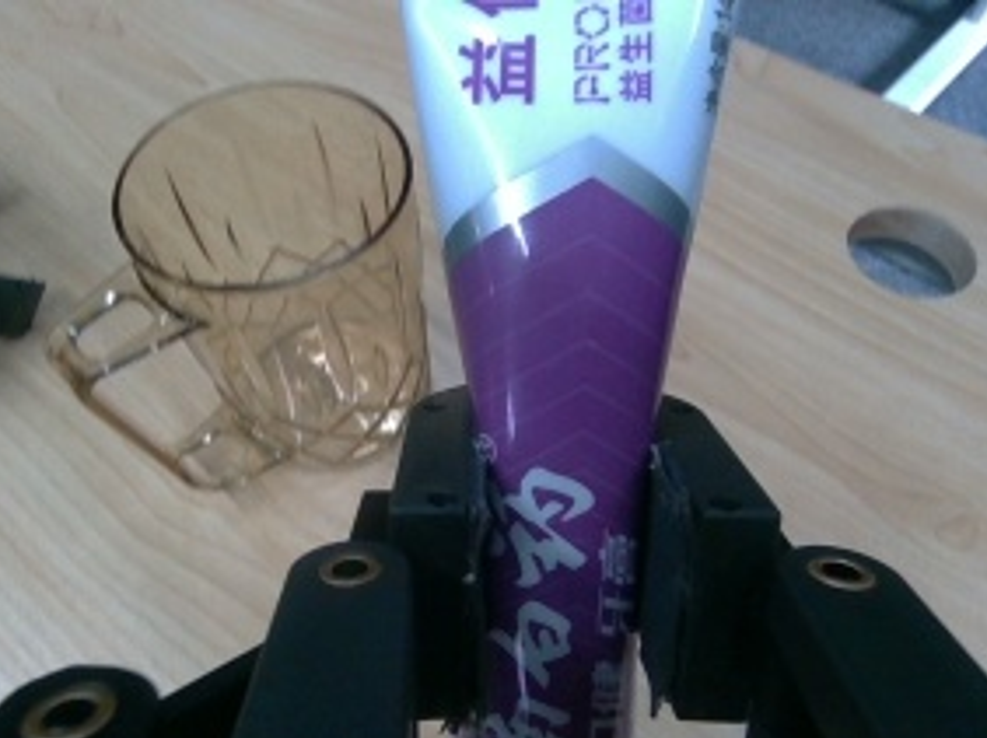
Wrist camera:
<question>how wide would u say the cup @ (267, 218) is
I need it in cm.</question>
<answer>approx. 8.7 cm</answer>
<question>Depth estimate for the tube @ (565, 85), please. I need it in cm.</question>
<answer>approx. 7.6 cm</answer>
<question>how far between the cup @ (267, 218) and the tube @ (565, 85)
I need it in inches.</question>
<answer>approx. 7.7 in</answer>
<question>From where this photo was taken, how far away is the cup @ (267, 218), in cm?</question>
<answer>approx. 25.2 cm</answer>
